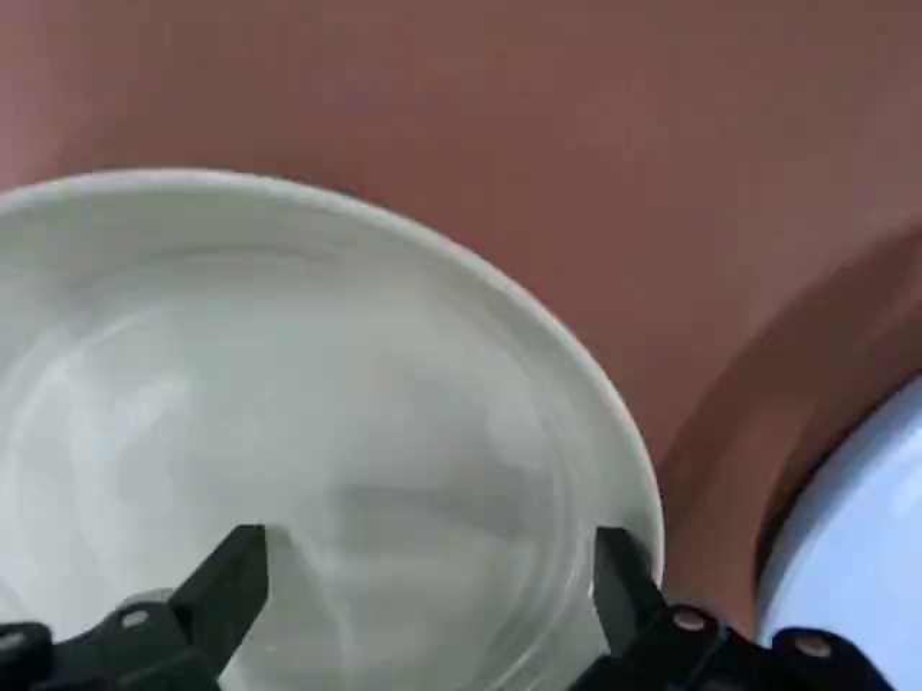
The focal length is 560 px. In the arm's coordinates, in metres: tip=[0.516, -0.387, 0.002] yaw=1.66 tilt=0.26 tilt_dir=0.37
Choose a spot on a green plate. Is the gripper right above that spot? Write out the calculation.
Green plate: at (288, 403)
Where the gripper would land: (433, 534)
Gap right in the picture ≈ -0.034 m
Gap up in the picture ≈ 0.043 m
Picture right, in the arm's axes = (cos(yaw), sin(yaw)) = (cos(1.66), sin(1.66)) = (-0.089, 0.996)
Picture up, in the arm's axes = (-sin(yaw), cos(yaw)) = (-0.996, -0.089)
Move = gap right × picture right + gap up × picture up = -0.034 × (-0.089, 0.996) + 0.043 × (-0.996, -0.089) = (-0.040, -0.038) m
Target = tip + move = (0.516, -0.387) + (-0.040, -0.038) = (0.476, -0.425) m
Distance to move = √((-0.040)² + (-0.038)²) = 0.055 m
Lined up (within 0.02 m)? 0.055 ≥ 0.02, so no
